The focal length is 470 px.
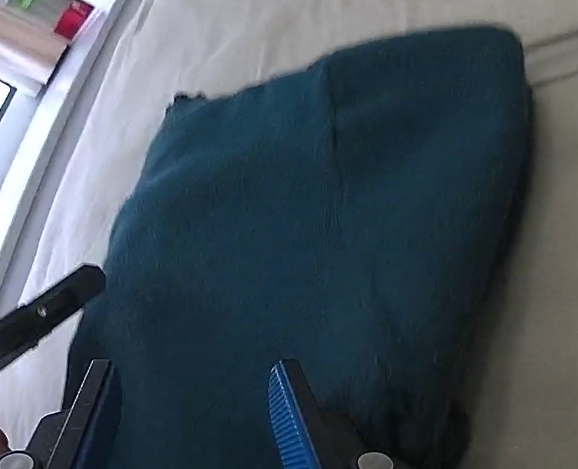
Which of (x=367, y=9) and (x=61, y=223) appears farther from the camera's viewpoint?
(x=61, y=223)

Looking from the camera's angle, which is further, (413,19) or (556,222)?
(413,19)

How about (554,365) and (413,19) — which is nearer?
(554,365)

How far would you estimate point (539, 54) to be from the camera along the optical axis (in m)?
0.17

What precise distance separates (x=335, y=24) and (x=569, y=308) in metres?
0.23

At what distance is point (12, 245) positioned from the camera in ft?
4.04

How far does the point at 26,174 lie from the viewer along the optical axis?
131.8 cm

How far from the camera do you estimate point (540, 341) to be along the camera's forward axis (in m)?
0.14

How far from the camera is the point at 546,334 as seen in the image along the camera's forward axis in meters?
0.14

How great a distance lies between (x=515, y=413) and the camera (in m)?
0.13

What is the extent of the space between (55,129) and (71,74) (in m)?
0.30

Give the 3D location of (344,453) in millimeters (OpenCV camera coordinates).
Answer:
(12, 40, 82)

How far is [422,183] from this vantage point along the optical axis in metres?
0.16

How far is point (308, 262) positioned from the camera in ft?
0.59

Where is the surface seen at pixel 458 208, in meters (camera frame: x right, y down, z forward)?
(0.055, -0.009, 0.148)

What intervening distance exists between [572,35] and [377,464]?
186mm

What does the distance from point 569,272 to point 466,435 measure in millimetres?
62

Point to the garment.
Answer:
(322, 236)
